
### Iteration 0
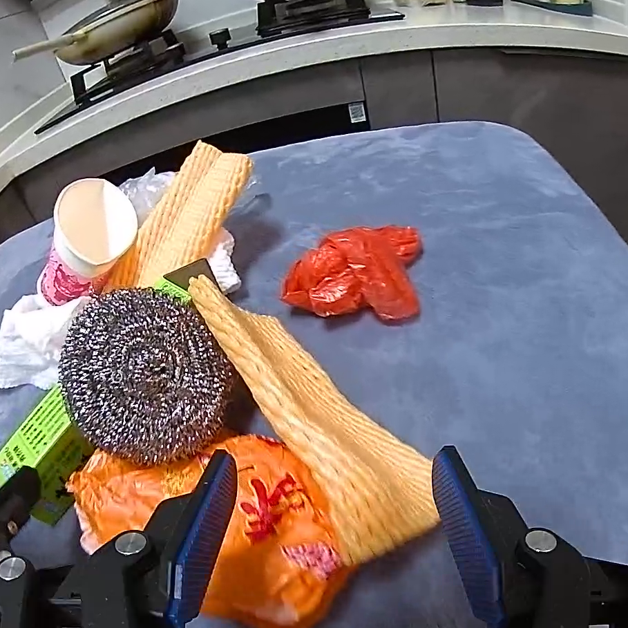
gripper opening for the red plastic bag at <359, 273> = 64 mm

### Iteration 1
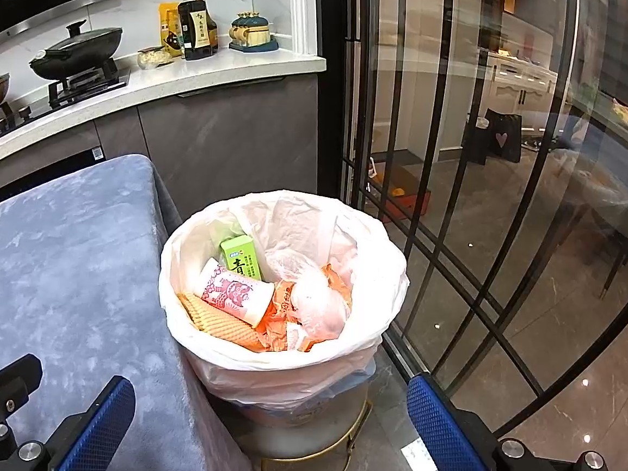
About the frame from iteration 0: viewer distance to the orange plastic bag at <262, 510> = 148 mm
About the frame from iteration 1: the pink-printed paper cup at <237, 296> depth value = 381 mm
